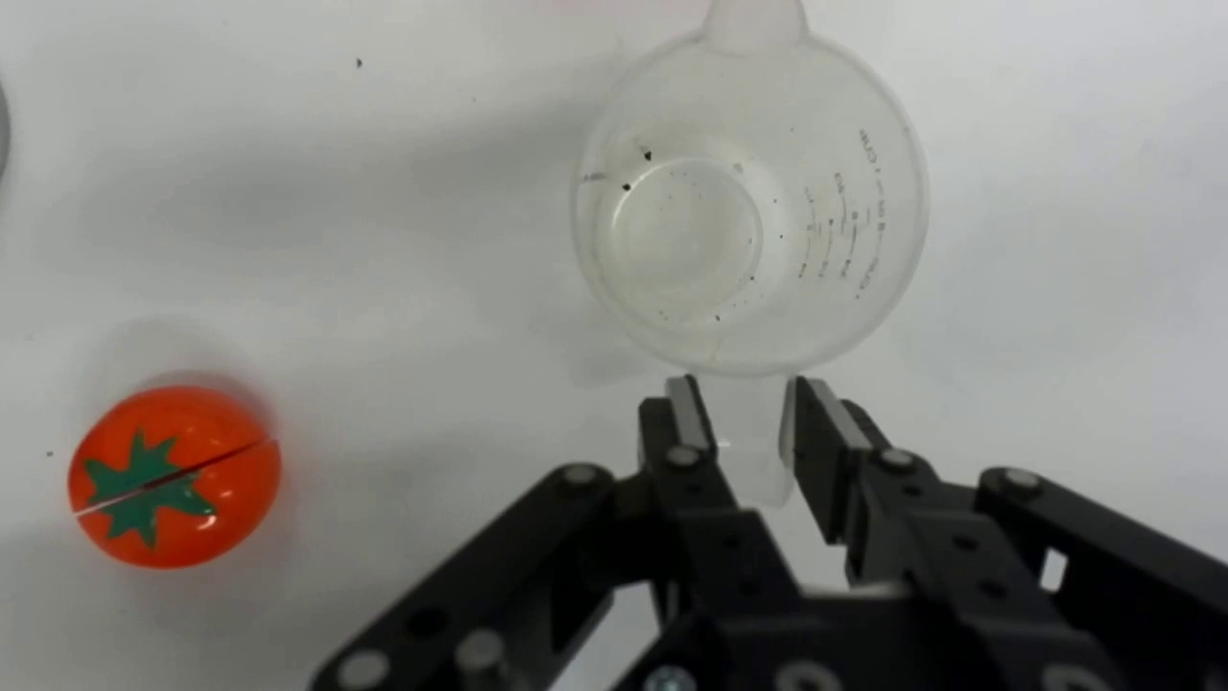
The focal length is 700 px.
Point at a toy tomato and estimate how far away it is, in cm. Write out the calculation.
Pixel: (177, 459)
Endpoints: (108, 413), (237, 542)
Apparent span = √((237 - 108)² + (542 - 413)²) = 182 px
Real span ≈ 5.9 cm
Depth = focal length × real span / apparent span = 700 × 5.9 / 182 = 22.7 cm
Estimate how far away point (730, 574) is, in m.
0.09
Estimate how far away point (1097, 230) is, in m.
0.29
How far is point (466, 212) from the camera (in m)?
0.27
